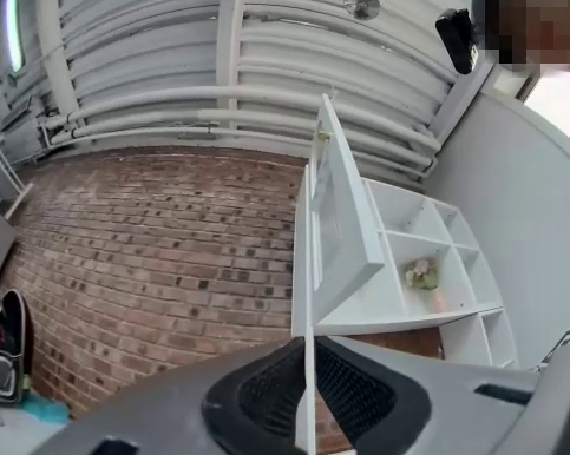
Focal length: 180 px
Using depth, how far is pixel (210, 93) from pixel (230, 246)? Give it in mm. Approximately 1047 millimetres
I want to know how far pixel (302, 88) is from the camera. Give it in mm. Approximately 1326 millimetres
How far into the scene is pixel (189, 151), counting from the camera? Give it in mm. Approximately 1329 millimetres
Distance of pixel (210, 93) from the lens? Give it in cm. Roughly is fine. Approximately 105 centimetres
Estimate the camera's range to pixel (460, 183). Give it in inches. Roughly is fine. Approximately 42 inches
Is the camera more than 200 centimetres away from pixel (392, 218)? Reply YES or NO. NO
